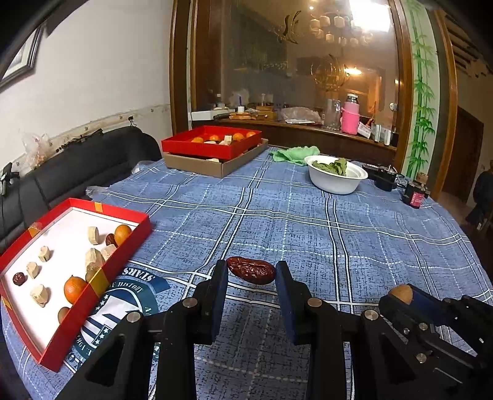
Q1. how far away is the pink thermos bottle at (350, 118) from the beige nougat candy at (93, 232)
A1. 914 millimeters

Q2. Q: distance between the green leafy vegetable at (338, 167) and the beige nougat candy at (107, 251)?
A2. Approximately 455 millimeters.

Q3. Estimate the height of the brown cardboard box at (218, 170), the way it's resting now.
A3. I'd say 31 millimeters.

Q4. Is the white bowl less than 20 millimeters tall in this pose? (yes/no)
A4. no

